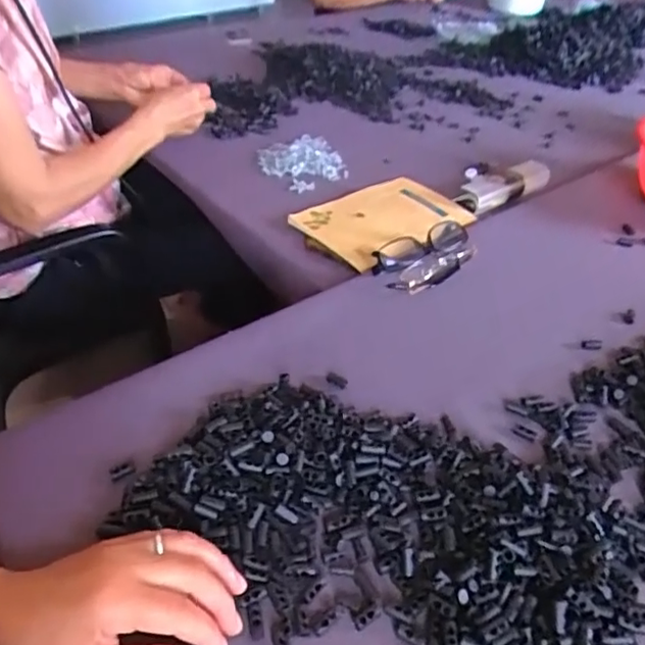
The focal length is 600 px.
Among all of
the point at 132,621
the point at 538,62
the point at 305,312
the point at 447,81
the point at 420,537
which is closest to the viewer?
the point at 132,621

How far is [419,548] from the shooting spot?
16.30 inches

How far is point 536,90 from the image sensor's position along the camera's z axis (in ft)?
4.231

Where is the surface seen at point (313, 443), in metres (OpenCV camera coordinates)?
(-0.007, 0.094, 0.461)

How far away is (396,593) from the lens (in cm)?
39.3

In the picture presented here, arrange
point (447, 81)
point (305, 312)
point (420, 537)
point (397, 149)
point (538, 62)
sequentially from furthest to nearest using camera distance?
point (538, 62), point (447, 81), point (397, 149), point (305, 312), point (420, 537)

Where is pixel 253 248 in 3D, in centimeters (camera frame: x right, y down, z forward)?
(-9.7, -10.4, 83.9)

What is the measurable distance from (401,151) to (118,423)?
765 millimetres

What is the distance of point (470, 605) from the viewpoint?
14.94 inches

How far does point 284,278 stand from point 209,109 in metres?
0.328

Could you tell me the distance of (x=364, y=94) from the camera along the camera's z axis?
1173 millimetres

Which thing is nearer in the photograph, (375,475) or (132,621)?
(132,621)

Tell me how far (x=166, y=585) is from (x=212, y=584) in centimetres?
3.0

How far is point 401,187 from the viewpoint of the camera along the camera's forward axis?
85.8 cm

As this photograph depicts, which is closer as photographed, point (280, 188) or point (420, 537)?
point (420, 537)

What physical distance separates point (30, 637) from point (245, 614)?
0.405ft

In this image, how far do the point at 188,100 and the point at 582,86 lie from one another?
937 millimetres

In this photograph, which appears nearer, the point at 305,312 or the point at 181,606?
the point at 181,606

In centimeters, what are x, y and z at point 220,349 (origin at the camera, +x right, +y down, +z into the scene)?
(-9.4, 2.5, 54.9)

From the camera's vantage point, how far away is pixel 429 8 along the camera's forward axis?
6.144 ft

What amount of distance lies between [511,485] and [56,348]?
68.3 centimetres

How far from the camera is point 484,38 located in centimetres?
161.4

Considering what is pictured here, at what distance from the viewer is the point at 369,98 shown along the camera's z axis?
1.182 meters
